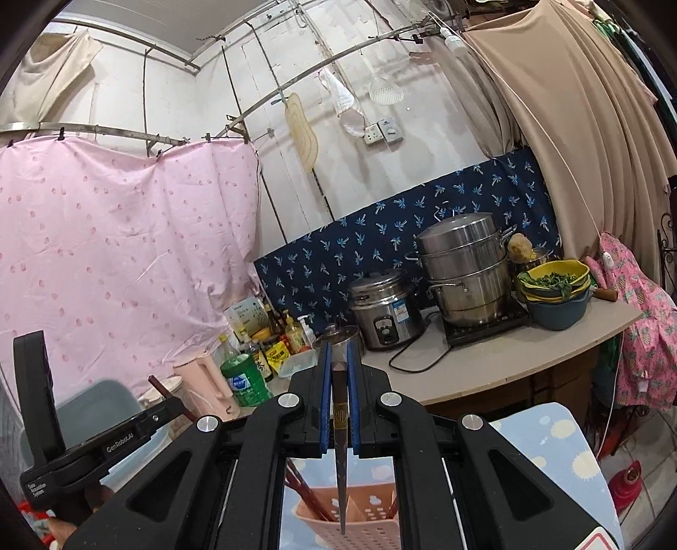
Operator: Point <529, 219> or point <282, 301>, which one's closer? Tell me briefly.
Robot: Pretty sure it's point <529, 219>.
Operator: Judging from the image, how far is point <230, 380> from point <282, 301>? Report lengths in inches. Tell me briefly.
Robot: About 24.4 inches.
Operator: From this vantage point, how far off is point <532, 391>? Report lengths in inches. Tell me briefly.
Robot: It's 23.6 inches away.
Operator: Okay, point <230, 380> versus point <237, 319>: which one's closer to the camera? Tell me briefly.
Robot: I'd say point <230, 380>.
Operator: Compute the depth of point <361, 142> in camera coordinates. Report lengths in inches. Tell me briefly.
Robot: Somewhere near 44.7 inches.
